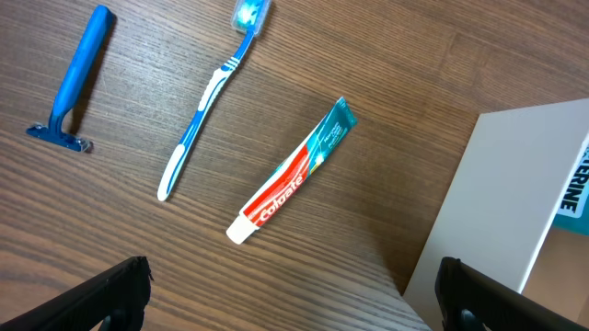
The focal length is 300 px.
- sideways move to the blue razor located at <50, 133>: 0.183 metres to the left
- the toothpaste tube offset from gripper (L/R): 0.007 metres to the right
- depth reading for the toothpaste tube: 0.236 metres
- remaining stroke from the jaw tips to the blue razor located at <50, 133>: 0.138 metres
